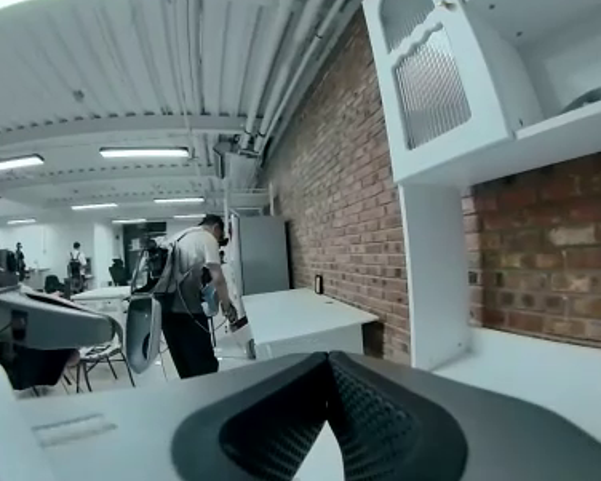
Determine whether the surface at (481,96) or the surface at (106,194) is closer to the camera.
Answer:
Looking at the surface at (481,96) and the surface at (106,194), the camera sits closer to the surface at (481,96).
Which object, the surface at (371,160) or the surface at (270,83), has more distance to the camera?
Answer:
Of the surface at (371,160) and the surface at (270,83), the one with the larger depth is the surface at (270,83).
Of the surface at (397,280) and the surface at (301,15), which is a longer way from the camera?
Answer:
Out of the surface at (397,280) and the surface at (301,15), the one further from the camera is the surface at (301,15).
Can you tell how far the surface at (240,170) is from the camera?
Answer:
The distance between the lens and the surface at (240,170) is 399.0 cm.
